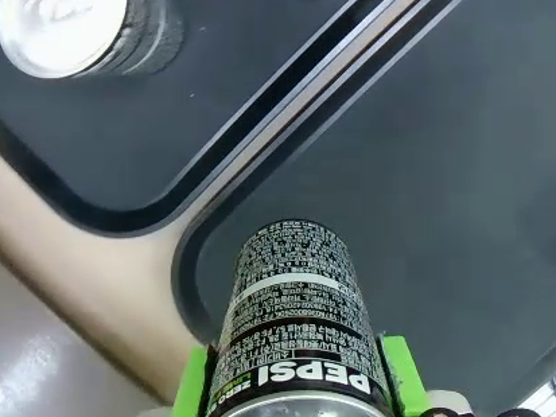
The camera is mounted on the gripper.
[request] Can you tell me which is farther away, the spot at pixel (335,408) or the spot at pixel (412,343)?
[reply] spot at pixel (412,343)
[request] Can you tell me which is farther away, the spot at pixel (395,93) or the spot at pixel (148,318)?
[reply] spot at pixel (148,318)
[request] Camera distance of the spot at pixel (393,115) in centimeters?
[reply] 27.4
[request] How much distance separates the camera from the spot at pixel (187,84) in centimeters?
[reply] 27.1
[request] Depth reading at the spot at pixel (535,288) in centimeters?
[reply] 30.4
